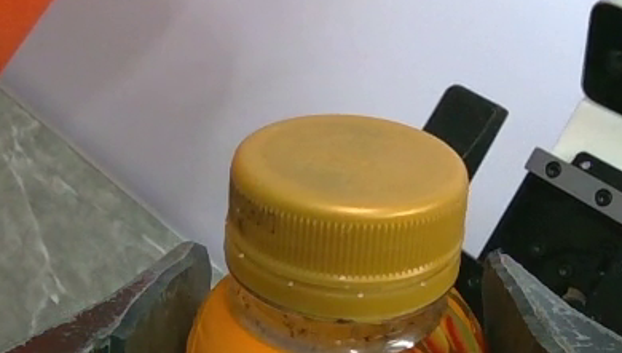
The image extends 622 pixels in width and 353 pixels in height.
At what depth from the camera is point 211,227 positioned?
0.86 metres

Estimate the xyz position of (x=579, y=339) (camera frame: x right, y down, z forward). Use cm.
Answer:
(3.7, 2.2, 9.1)

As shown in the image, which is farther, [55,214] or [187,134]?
[187,134]

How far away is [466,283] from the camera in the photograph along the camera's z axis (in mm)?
234

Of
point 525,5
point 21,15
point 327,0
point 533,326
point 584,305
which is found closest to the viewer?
point 533,326

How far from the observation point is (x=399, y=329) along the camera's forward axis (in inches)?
4.14

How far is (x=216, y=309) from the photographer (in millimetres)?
115

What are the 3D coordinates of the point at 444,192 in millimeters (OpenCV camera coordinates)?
(20, 2, 103)

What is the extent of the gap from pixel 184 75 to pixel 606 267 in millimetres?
654

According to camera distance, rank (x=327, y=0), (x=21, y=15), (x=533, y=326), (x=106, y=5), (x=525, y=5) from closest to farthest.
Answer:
(x=533, y=326) < (x=21, y=15) < (x=525, y=5) < (x=327, y=0) < (x=106, y=5)

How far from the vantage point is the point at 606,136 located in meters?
0.23

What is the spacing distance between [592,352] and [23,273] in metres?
0.62

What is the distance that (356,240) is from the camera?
0.10 meters

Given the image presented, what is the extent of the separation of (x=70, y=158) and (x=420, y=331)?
0.74 m

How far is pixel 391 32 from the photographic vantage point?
736 millimetres

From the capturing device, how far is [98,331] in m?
0.10

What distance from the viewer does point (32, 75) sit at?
859 millimetres

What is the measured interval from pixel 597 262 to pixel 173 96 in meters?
0.66

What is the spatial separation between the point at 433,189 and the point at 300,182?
0.02 meters

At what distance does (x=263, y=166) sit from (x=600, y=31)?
153 millimetres

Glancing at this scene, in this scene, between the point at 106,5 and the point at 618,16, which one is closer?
the point at 618,16

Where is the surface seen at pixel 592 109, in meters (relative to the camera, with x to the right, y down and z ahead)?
(0.098, -0.023, 0.231)

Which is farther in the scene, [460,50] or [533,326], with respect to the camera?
[460,50]
